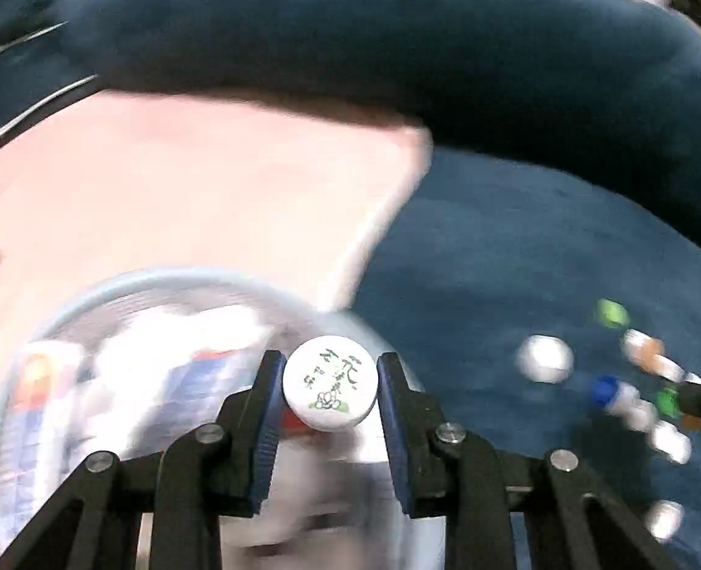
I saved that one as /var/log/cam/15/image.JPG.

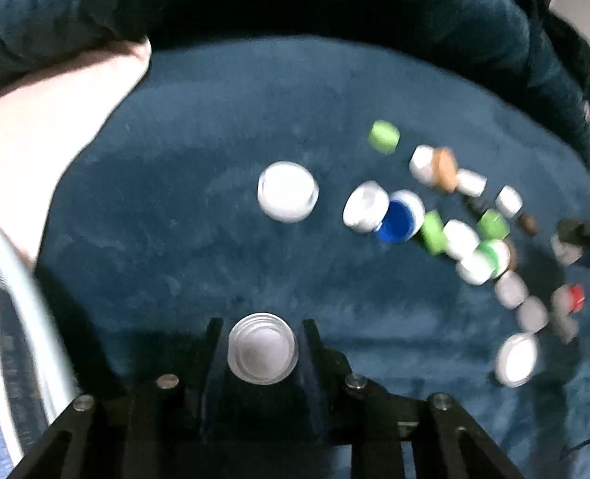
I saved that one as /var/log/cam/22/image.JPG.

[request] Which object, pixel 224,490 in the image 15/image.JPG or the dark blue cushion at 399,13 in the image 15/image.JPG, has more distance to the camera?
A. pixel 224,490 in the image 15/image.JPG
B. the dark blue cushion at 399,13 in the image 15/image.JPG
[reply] B.
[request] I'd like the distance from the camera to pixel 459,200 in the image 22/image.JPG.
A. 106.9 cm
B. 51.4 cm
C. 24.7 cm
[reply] C.
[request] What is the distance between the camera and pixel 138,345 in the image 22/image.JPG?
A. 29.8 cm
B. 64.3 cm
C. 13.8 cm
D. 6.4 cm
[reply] C.
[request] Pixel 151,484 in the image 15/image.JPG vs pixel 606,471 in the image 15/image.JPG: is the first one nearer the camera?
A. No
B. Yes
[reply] B.
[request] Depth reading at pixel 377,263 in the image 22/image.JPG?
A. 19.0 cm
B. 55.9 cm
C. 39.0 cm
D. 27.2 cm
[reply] A.
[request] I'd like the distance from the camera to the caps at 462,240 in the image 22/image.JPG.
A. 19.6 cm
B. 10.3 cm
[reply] A.
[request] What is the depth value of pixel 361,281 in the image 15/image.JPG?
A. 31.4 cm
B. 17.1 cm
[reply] A.
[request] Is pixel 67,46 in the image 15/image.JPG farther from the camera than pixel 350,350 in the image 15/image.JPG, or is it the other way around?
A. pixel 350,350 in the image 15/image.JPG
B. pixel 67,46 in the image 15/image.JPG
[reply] B.
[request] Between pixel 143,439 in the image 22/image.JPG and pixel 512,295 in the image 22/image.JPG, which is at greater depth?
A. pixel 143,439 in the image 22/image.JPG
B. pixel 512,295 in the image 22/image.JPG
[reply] B.
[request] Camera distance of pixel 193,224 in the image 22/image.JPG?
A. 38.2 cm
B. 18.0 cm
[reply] B.
